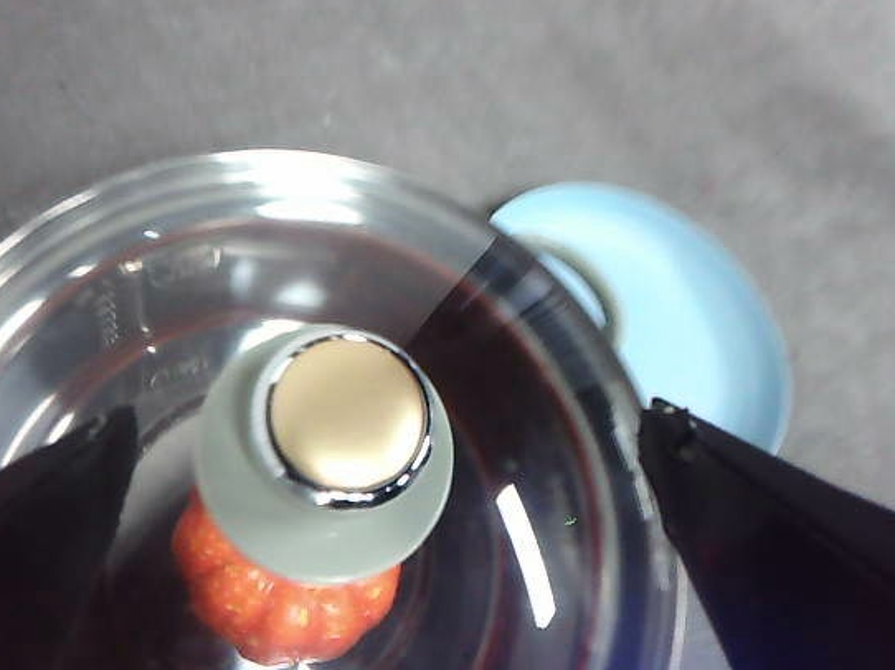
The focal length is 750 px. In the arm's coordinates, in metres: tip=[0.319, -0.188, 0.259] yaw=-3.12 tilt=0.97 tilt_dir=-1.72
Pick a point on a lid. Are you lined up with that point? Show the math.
Lid: at (136, 294)
Spot straight below the gripper: (326, 534)
Offset right in the image: about -0.065 m
Offset up in the image: about 0.093 m
Image right, in the arm's axes = (cos(yaw), sin(yaw)) = (cos(-3.12), sin(-3.12)) = (-1.000, -0.022)
Image up, in the arm's axes = (-sin(yaw), cos(yaw)) = (0.022, -1.000)
Move = offset right * image right + offset up * image up = -0.065 * (-1.000, -0.022) + 0.093 * (0.022, -1.000) = (0.067, -0.092) m
Goal = tip + move = (0.319, -0.188) + (0.067, -0.092) = (0.386, -0.280) m
Length of the move = sqrt(0.067^2 + (-0.092)^2) = 0.114 m
Lined up (within 0.02 m)? 0.114 >= 0.02, so no
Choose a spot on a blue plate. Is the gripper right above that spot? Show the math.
Blue plate: at (679, 307)
Spot straight below the gripper: (326, 534)
Offset right in the image: about 0.250 m
Offset up in the image: about 0.203 m
Image right, in the arm's axes = (cos(yaw), sin(yaw)) = (cos(-3.12), sin(-3.12)) = (-1.000, -0.022)
Image up, in the arm's axes = (-sin(yaw), cos(yaw)) = (0.022, -1.000)
Move = offset right * image right + offset up * image up = 0.250 * (-1.000, -0.022) + 0.203 * (0.022, -1.000) = (-0.246, -0.209) m
Goal = tip + move = (0.319, -0.188) + (-0.246, -0.209) = (0.073, -0.397) m
Length of the move = sqrt((-0.246)^2 + (-0.209)^2) = 0.323 m
Lined up (within 0.02 m)? 0.323 >= 0.02, so no
